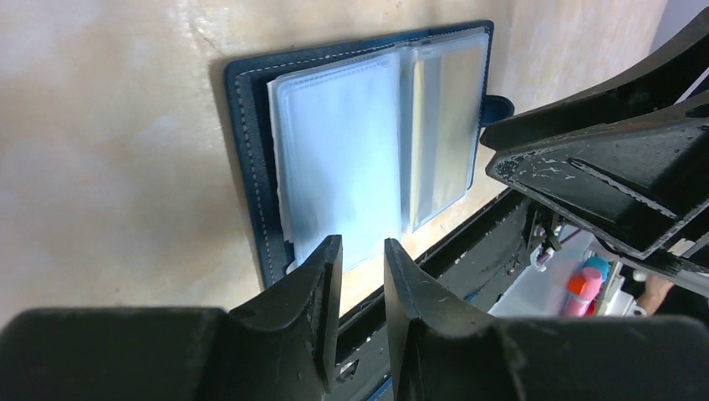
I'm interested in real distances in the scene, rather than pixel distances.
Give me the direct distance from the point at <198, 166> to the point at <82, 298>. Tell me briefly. Somewhere around 5.0 centimeters.
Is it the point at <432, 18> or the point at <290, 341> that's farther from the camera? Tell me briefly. The point at <432, 18> is more distant.
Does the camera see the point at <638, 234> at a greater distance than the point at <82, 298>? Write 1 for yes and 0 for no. 1
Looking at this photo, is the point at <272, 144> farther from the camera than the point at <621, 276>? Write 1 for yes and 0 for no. 0
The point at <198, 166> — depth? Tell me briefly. 11.4 centimeters, roughly.
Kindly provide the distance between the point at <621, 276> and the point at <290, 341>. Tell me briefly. 153.8 centimeters
